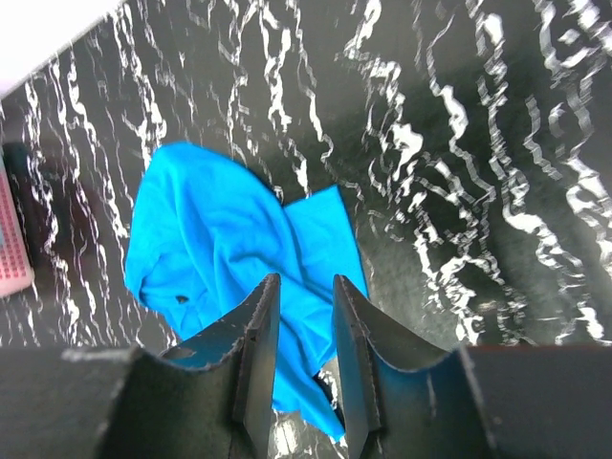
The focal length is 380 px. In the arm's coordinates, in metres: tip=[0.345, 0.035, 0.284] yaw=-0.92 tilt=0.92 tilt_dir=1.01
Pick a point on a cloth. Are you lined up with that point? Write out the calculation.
Cloth: pixel (211, 229)
Where the gripper would land if lowered vertically: (417, 244)
Gap right in the image ≈ -0.246 m
Gap up in the image ≈ 0.015 m
Image right, in the arm's axes = (cos(yaw), sin(yaw)) = (cos(-0.92), sin(-0.92)) = (0.606, -0.796)
Image up, in the arm's axes = (-sin(yaw), cos(yaw)) = (0.796, 0.606)
Move = gap right * image right + gap up * image up = -0.246 * (0.606, -0.796) + 0.015 * (0.796, 0.606) = (-0.137, 0.205) m
New position = tip + move = (0.345, 0.035) + (-0.137, 0.205) = (0.208, 0.240) m
Length of the move = sqrt((-0.137)^2 + 0.205^2) = 0.247 m
Lined up (within 0.02 m)? 0.247 >= 0.02, so no
